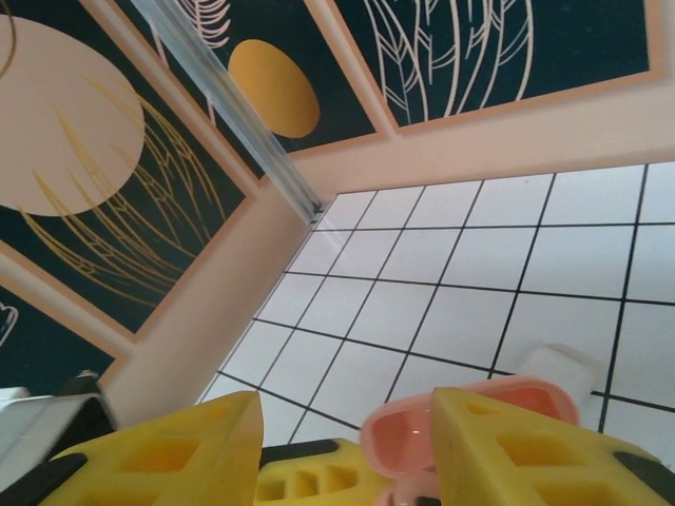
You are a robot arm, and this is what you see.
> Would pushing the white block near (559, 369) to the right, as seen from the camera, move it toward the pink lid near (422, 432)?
no
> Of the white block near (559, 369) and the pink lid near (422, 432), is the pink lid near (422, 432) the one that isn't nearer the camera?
no
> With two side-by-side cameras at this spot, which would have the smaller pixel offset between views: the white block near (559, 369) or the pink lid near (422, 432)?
the white block
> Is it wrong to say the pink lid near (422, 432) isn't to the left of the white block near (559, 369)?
yes
